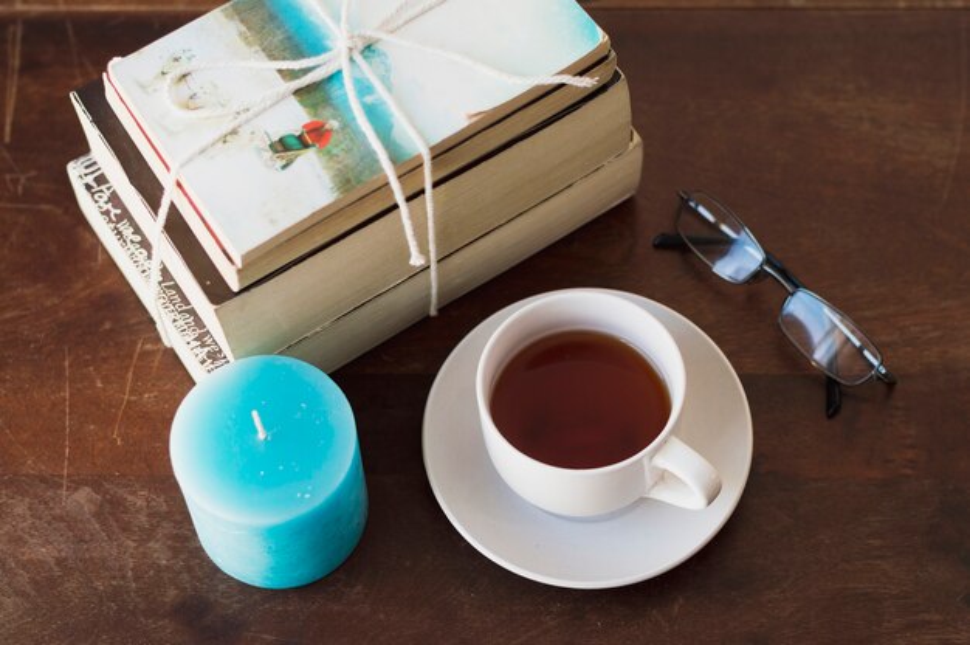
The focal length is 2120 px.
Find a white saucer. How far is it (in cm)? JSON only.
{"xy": [603, 537], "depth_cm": 93.7}
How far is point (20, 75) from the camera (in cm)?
107.3
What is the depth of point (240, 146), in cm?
92.7
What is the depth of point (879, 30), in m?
1.086
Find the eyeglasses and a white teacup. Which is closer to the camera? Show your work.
Eyeglasses: at (797, 306), depth: about 99.5 cm
White teacup: at (628, 473), depth: about 90.0 cm
Depths: 90.0 < 99.5
Answer: white teacup
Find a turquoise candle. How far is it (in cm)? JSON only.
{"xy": [270, 472], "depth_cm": 90.0}
